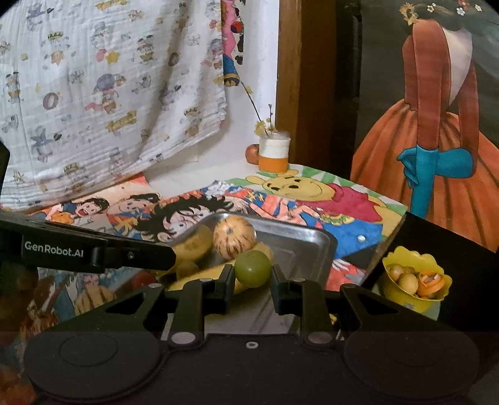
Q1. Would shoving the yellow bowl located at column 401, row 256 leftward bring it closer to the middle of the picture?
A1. yes

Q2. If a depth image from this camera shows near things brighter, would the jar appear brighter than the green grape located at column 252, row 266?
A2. no

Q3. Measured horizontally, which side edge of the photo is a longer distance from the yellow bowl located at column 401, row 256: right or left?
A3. left

